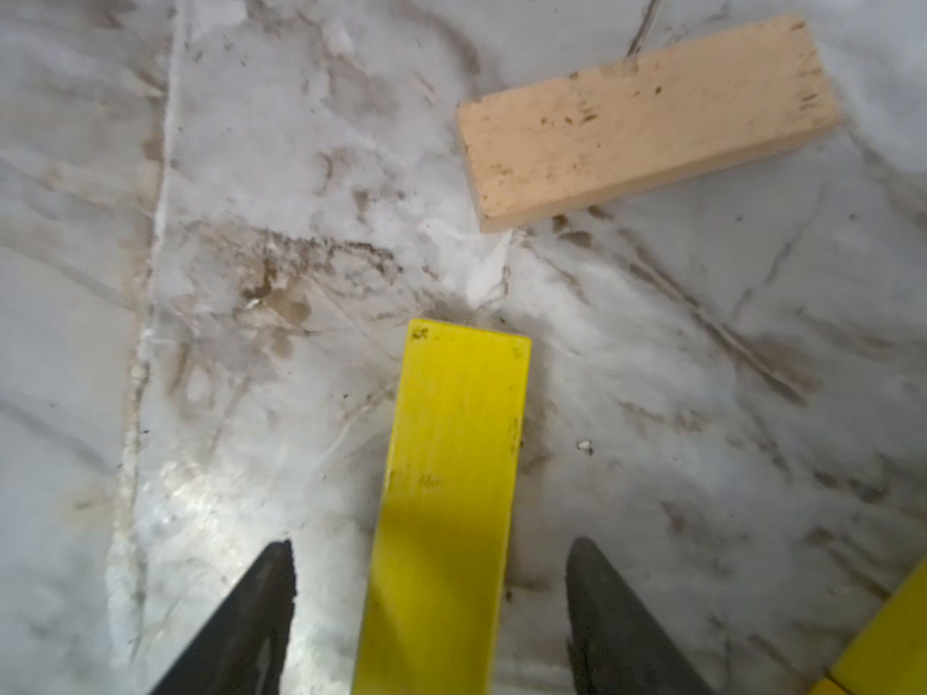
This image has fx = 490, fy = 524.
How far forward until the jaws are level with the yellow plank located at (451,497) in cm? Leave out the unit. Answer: 1.5
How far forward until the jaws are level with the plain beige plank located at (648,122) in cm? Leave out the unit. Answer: 6.1
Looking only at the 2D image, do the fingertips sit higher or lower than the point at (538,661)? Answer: higher
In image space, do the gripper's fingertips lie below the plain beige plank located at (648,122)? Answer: yes
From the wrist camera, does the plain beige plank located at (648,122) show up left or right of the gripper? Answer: right
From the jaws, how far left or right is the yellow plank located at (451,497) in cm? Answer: 0.4 right
